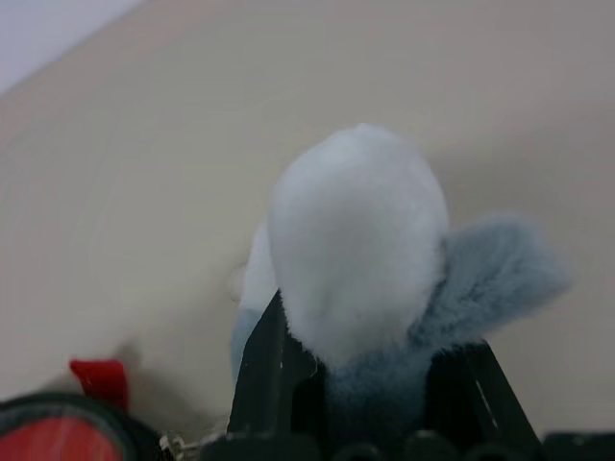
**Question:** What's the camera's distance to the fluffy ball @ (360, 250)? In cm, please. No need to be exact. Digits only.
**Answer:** 6

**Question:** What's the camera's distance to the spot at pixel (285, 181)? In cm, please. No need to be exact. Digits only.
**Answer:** 7

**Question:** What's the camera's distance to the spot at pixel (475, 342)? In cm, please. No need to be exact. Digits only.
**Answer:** 6

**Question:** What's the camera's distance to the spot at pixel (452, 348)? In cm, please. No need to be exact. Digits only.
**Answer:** 6

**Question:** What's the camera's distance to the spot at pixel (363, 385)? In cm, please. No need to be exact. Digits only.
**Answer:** 6

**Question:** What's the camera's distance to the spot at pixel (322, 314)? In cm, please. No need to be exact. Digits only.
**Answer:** 6

